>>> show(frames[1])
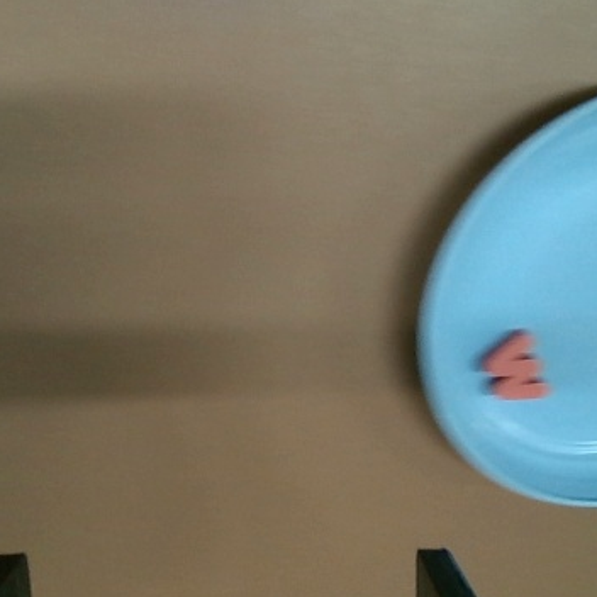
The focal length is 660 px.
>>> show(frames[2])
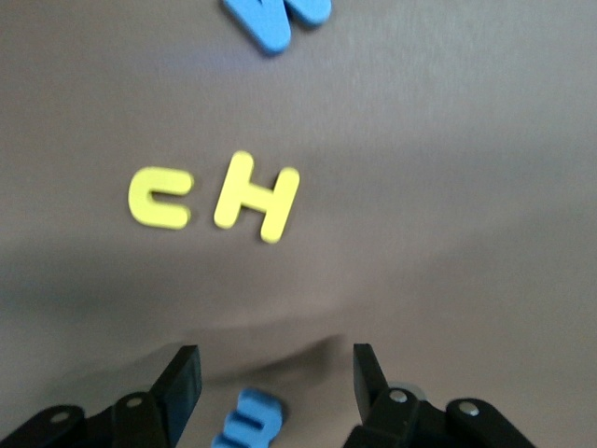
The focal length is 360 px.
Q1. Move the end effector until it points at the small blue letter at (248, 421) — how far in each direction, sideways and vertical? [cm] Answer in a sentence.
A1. To point right at the small blue letter at (248, 421), I need to shift 1.4 cm to the left and 3.6 cm down.

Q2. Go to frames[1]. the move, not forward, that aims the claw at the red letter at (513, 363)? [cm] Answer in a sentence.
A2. The horizontal and vertical correction to target the red letter at (513, 363) is 12.5 cm to the right and 2.4 cm up.

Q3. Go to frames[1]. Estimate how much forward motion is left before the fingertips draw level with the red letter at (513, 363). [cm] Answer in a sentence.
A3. Counting only the direction the gripper points, the red letter at (513, 363) is ahead of the jaw tips by 14.0 cm.

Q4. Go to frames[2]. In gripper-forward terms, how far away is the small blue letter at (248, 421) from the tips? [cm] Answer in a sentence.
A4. Counting only the direction the gripper points, the small blue letter at (248, 421) is ahead of the jaw tips by 0.6 cm.

